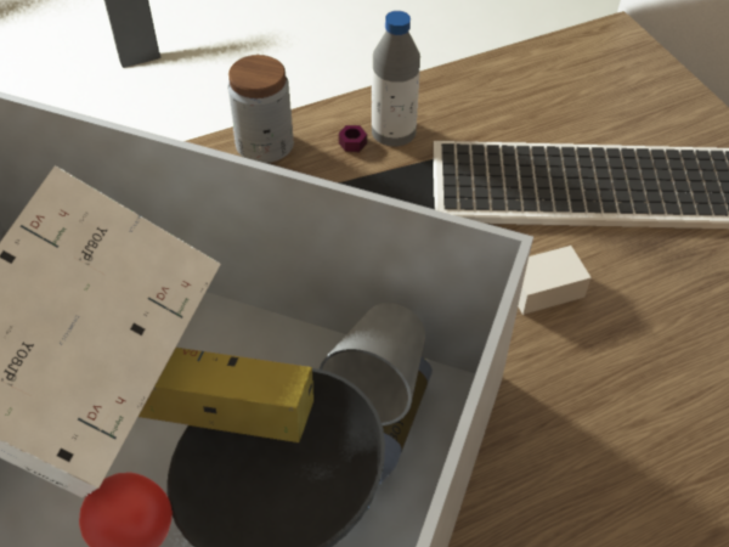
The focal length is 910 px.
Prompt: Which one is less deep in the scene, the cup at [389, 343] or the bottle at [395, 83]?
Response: cup

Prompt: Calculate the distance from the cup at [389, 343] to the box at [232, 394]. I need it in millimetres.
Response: 150

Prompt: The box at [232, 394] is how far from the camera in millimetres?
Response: 732

